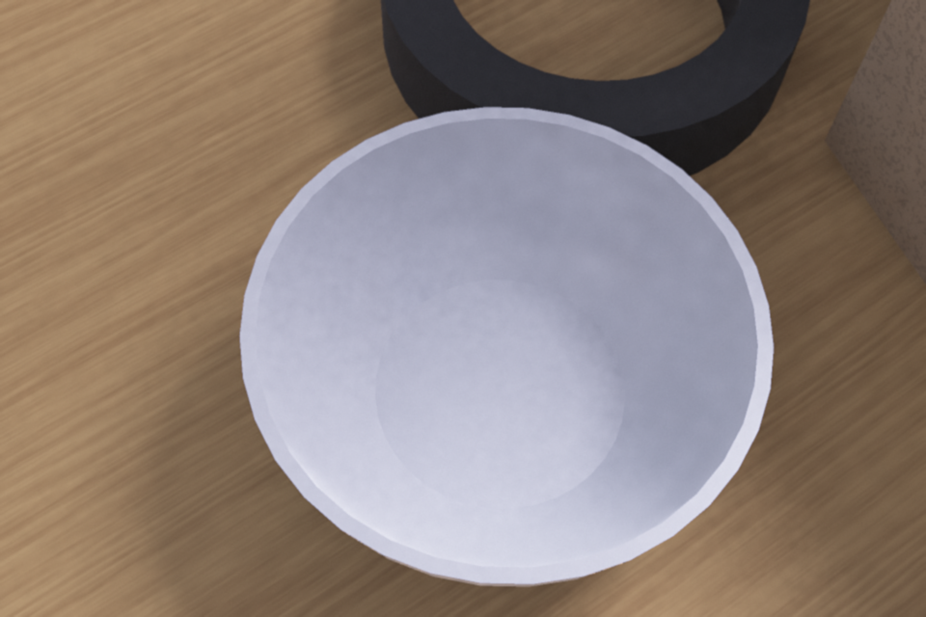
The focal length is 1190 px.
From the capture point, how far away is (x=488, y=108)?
261mm

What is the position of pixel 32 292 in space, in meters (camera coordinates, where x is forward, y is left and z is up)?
(0.281, 0.102, 0.004)

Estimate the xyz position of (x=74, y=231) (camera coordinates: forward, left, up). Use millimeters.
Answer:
(289, 94, 19)

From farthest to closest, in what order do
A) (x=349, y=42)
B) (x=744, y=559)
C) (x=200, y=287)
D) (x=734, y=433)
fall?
(x=349, y=42)
(x=200, y=287)
(x=744, y=559)
(x=734, y=433)

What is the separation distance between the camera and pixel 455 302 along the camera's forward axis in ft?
0.907

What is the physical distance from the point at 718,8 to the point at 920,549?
6.05 inches

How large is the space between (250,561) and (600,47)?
0.162m

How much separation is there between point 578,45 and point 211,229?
10.9 cm

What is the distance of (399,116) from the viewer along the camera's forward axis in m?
0.306

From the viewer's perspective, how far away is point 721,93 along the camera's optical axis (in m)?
0.281

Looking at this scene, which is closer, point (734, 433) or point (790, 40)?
point (734, 433)

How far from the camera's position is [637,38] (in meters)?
0.319

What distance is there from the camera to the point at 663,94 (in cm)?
28.0

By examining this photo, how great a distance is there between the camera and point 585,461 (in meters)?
0.259

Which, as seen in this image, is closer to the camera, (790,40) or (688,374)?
(688,374)

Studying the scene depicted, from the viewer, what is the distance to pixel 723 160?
0.301 metres

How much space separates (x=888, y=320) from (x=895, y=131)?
4.4 cm
